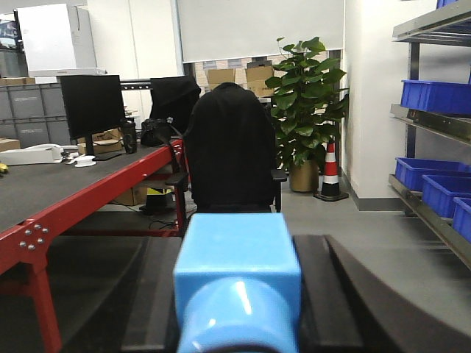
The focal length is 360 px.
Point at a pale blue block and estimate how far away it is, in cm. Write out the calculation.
Pixel: (237, 254)
Edge pixels: (174, 283), (302, 283)
Span in the image = 302 - 174 = 128 px
Actual span ≈ 2.9 cm
Depth = focal length · actual span / span in the image = 360 · 2.9 / 128 = 8.2 cm
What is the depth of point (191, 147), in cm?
212.2
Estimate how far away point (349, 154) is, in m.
3.156
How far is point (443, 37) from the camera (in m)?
2.211
